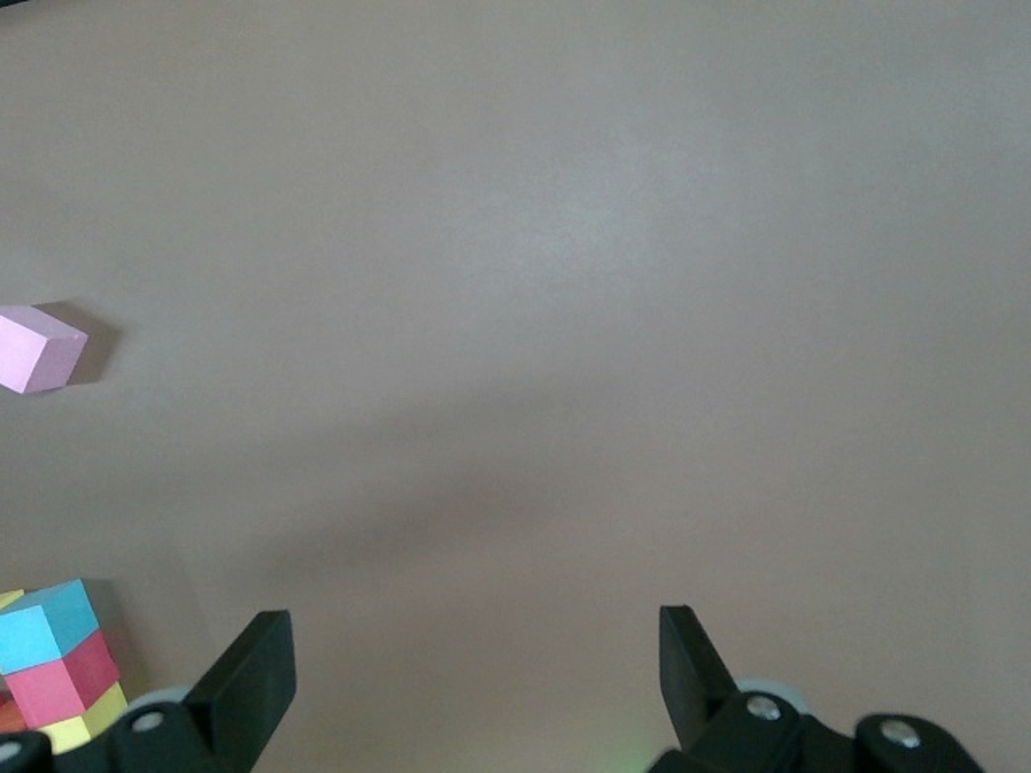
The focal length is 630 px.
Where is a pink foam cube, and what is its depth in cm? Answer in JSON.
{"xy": [41, 347], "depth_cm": 56.2}
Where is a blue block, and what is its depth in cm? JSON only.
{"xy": [52, 620], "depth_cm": 61.3}
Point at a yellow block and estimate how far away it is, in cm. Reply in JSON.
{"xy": [84, 723], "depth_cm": 62.0}
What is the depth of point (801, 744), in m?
0.098
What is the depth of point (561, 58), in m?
0.598
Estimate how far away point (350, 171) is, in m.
0.608
